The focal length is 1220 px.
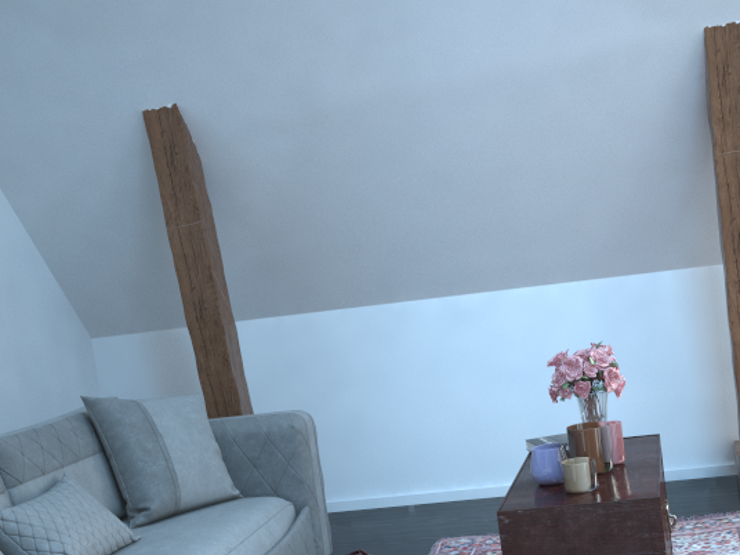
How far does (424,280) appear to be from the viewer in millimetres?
5556

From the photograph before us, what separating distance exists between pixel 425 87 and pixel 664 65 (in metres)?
0.93

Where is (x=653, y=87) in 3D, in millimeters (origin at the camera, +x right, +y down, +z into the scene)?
(1101, -738, 4736)

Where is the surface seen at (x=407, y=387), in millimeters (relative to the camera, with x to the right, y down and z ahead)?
(176, 510, 5677)

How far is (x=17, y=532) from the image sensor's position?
12.0ft

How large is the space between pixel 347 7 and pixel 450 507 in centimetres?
226

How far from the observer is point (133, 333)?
19.6ft

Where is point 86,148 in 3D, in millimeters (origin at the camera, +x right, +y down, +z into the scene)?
(-1156, -523, 5227)

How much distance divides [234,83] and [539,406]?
1963 mm

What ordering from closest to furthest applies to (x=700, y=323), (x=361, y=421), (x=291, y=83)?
(x=291, y=83)
(x=700, y=323)
(x=361, y=421)

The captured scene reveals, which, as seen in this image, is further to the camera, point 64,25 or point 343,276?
point 343,276

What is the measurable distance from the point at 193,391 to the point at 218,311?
876 mm

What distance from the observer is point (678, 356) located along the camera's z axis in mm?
5380

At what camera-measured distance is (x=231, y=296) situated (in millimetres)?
5737

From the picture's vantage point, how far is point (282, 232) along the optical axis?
17.8ft

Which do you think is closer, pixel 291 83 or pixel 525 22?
pixel 525 22

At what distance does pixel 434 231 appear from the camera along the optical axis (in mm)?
5348

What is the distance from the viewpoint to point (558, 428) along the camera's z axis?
552 cm

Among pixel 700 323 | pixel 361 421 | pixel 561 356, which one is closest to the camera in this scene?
pixel 561 356

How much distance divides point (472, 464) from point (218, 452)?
1.42 meters

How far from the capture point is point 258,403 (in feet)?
19.2

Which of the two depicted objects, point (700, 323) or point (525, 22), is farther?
point (700, 323)

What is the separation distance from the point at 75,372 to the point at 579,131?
2592 millimetres
